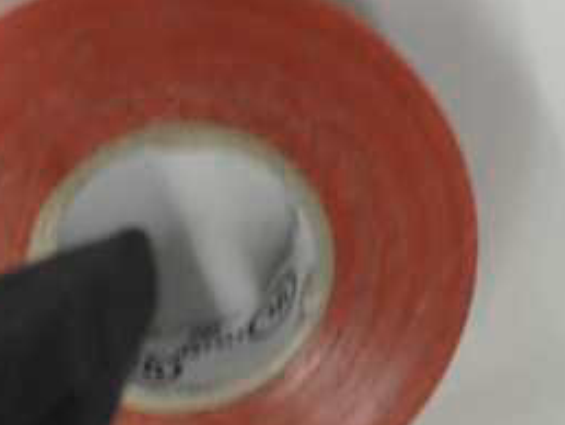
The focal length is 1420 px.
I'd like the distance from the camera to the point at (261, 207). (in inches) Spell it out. seven inches
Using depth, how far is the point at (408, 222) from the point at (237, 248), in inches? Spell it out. one inch
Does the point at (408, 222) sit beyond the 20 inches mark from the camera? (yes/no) no
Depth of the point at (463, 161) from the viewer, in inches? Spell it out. seven inches
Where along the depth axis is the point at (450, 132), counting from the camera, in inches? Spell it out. seven inches
